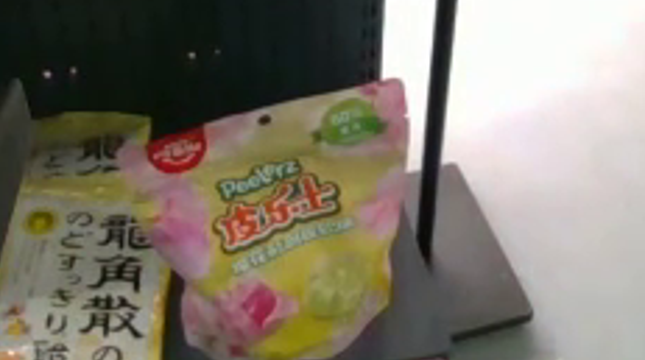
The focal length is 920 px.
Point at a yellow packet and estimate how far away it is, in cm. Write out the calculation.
Position in the image: (269, 188)
Edges: (172, 263), (400, 207)
Span in the image = sqrt((400 - 172)**2 + (263 - 207)**2) = 235 px
Real span ~ 15.0 cm
Depth = focal length * real span / span in the image = 920 * 15.0 / 235 = 58.7 cm
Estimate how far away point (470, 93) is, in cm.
163.7
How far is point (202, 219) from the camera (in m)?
0.561
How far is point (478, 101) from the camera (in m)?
1.621
